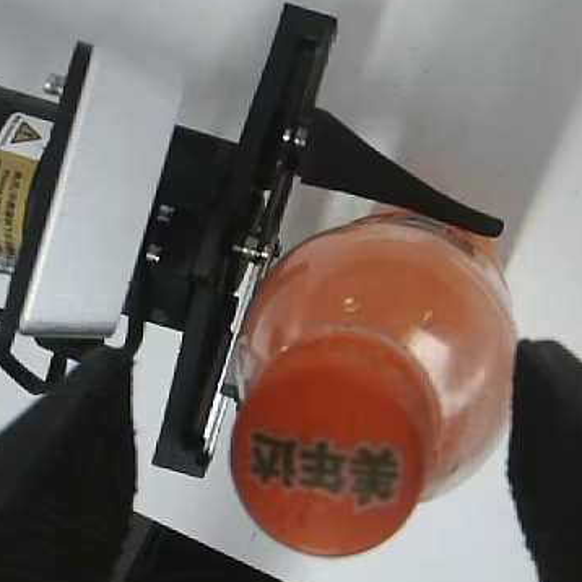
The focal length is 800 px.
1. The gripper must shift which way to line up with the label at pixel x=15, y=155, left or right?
left
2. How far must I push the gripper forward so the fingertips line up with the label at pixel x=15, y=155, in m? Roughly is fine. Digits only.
0.14
